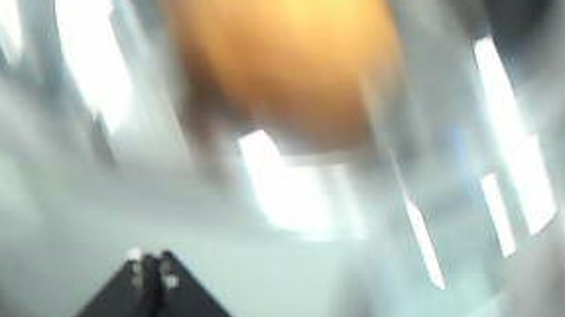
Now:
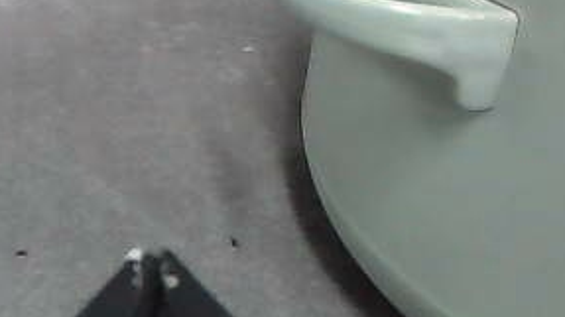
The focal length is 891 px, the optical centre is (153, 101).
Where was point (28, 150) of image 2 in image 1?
out of view
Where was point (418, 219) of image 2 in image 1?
[32, 281]
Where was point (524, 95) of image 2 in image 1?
[55, 225]
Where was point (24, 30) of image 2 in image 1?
out of view
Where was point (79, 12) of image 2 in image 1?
out of view
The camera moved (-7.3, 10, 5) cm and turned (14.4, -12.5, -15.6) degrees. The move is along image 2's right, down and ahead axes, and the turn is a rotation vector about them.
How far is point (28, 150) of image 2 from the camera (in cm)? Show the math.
In image 1: out of view, so can't triangulate
Estimated depth ≈ 35.2 cm
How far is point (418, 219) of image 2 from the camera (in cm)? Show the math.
In image 1: (32, 281)
Lens distortion: small
Corrected for the turn = (32, 281) rotated by (-14.4, 12.5, 15.6) degrees = (145, 510)
Shift in y = 510 - 219 = 291 px
Pixels from centre = 510 - 101 = 409 px
Depth = (focal length * move down - pixels from centre * move ahead) / shift = (891 * 10 - 409 * 5) / 291 = (8910 - 2045) / 291 = 6865 / 291 = 23.6 cm
